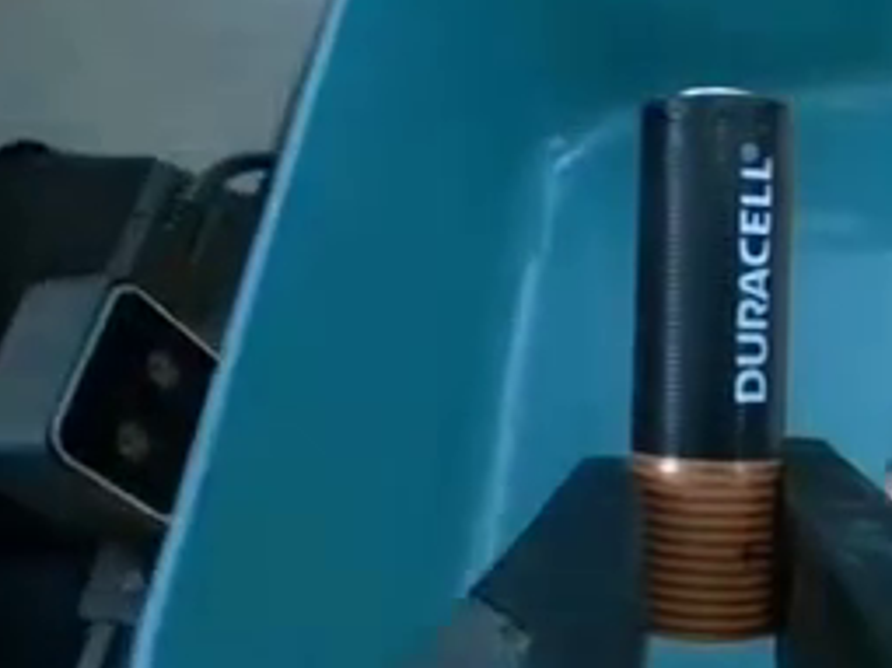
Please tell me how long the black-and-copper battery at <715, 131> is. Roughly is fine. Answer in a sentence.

Lengthwise, the black-and-copper battery at <715, 131> comes in at around 5 cm.

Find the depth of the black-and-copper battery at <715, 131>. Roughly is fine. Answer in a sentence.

In camera coordinates, the black-and-copper battery at <715, 131> has a depth of 10 cm.

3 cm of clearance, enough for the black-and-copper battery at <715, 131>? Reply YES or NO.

YES

